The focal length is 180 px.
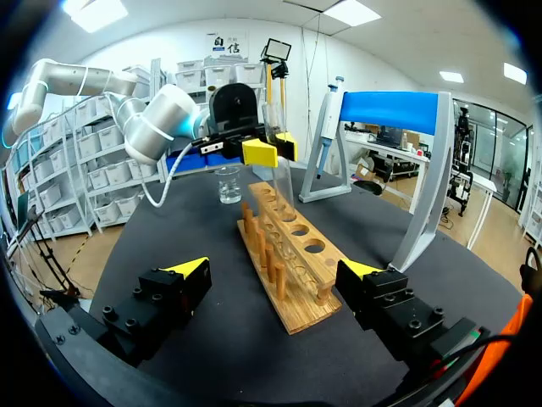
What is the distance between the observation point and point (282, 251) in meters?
0.26

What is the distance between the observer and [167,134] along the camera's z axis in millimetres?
298

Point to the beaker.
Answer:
(227, 183)

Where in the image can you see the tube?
[279, 181]

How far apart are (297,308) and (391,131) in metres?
2.26

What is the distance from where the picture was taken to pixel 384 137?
180.5 cm

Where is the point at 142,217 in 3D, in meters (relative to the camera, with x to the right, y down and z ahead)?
(-0.361, 0.052, 0.390)

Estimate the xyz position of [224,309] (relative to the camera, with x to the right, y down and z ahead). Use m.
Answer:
(-0.062, 0.137, 0.185)

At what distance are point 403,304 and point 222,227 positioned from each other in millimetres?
346

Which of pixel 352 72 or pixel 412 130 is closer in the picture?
pixel 412 130

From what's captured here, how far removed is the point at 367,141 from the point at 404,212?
186.4cm

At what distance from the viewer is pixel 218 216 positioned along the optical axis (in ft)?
1.30

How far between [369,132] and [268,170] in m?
2.01

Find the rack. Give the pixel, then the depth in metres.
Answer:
[298, 281], 0.211 metres

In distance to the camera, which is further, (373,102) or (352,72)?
(352,72)

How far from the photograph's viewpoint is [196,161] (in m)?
1.67

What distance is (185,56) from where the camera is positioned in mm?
1549

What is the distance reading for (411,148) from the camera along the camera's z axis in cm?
143.1

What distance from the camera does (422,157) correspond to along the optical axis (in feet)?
4.02

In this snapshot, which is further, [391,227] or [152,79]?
[152,79]
